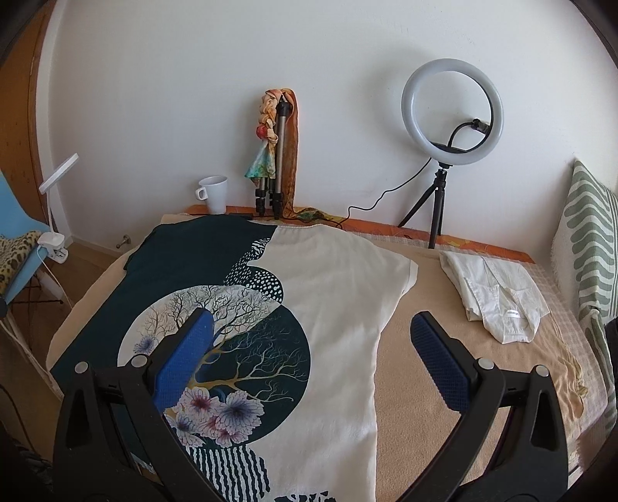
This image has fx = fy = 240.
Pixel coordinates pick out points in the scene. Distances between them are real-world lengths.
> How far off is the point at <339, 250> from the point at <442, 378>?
44.1 cm.
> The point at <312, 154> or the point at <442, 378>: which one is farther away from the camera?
The point at <312, 154>.
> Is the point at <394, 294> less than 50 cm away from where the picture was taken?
Yep.
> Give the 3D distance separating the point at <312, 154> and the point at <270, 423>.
57.4 cm.
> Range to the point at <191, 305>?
34.6 cm.
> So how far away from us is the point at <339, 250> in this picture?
50.8 cm.
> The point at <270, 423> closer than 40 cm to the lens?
Yep.
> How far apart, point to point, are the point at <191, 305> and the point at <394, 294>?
34.1 cm.
